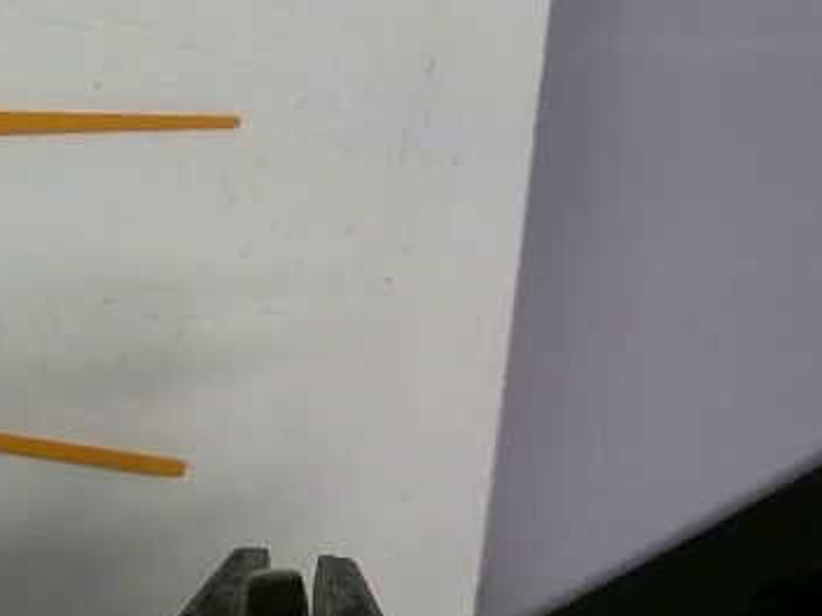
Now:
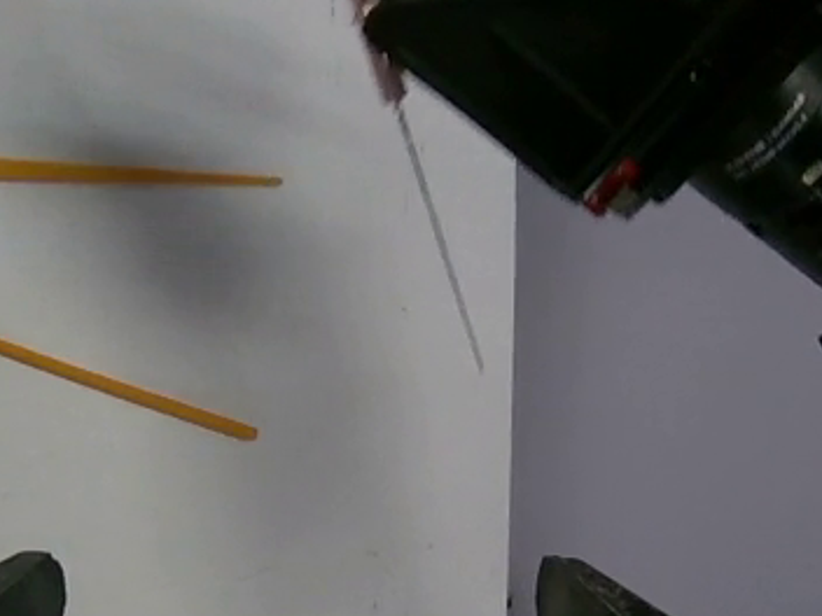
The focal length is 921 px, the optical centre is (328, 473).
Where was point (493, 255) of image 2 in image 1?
[505, 204]
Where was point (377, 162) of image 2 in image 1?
[370, 90]
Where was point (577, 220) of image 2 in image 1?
[609, 162]
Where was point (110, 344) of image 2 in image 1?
out of view
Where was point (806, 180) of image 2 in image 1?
moved
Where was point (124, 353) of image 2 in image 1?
out of view
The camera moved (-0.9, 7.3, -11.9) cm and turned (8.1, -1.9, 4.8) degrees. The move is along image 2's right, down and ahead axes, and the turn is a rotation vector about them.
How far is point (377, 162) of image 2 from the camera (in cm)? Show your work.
Same point in image 1: (370, 90)
Lens distortion: small
With the camera's turn undone = (370, 90) rotated by (-8.1, 1.9, -4.8) degrees = (373, 231)
Parallax in y = 231 − 162 = 69 px
Pixels from centre = 231 − 473 = -242 px
Depth = (focal length × move down − pixels from centre × move ahead) ÷ parallax = (921 × 7.3 − (-242) × (-11.9)) ÷ 69 = (6723.3 − 2879.8) ÷ 69 = 3843.5 ÷ 69 = 55.7 cm
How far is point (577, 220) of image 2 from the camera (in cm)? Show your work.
Same point in image 1: (609, 162)
Lens distortion: small
With the camera's turn undone = (609, 162) rotated by (-8.1, 1.9, -4.8) degrees = (610, 276)
Parallax in y = 276 − 220 = 56 px
Pixels from centre = 276 − 473 = -197 px
Depth = (focal length × move down − pixels from centre × move ahead) ÷ parallax = (921 × 7.3 − (-197) × (-11.9)) ÷ 56 = (6723.3 − 2344.3) ÷ 56 = 4379 ÷ 56 = 78.2 cm
